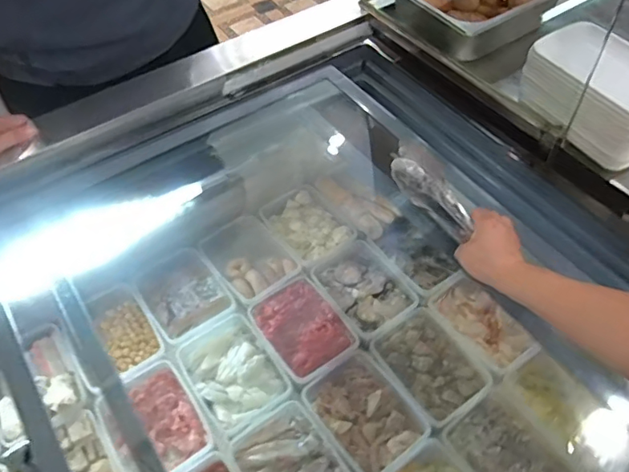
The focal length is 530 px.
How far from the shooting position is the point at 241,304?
94.1 centimetres

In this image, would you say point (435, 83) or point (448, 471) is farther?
point (435, 83)

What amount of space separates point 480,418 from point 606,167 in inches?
17.17

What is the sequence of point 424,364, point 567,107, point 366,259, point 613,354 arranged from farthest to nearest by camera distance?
point 366,259 → point 424,364 → point 567,107 → point 613,354

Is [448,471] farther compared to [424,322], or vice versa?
[424,322]

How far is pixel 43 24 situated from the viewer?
2.744ft

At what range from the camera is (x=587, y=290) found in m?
0.54

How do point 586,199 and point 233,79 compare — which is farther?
point 233,79

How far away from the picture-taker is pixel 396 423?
825 millimetres

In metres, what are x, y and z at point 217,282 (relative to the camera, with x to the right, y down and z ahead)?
(-0.174, 0.084, 0.977)

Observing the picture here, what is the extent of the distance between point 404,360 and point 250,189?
1.426 ft

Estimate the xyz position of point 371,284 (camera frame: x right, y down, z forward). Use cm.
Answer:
(10.4, 8.9, 96.8)

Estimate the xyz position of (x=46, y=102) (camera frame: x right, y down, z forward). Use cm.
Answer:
(-46.7, -23.4, 94.8)

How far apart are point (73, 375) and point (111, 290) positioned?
0.15 metres

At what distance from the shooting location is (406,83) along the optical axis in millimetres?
982

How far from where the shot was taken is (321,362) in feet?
2.84

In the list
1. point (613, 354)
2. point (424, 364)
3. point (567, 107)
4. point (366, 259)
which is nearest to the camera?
point (613, 354)

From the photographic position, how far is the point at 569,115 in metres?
0.78

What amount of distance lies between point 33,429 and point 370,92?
74.8cm

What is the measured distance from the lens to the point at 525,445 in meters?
0.81

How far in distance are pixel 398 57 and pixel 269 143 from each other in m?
0.30

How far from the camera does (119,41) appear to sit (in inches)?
35.27

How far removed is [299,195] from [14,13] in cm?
57.0
